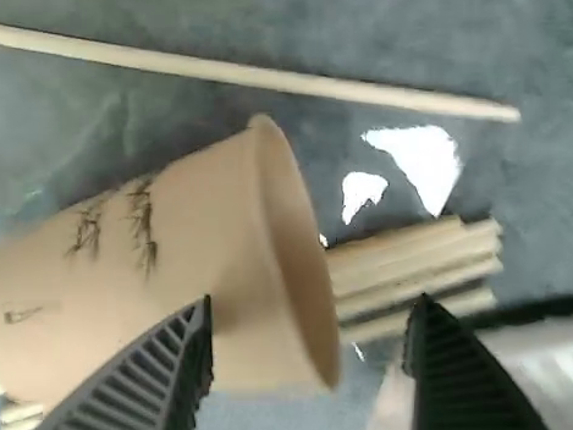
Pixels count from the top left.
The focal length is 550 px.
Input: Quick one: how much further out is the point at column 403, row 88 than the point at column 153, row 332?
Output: 2.5 inches
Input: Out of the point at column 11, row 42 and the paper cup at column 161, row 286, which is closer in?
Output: The paper cup at column 161, row 286
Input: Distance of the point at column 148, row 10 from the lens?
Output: 6.5 inches
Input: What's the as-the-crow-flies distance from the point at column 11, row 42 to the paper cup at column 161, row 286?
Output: 3.7 inches
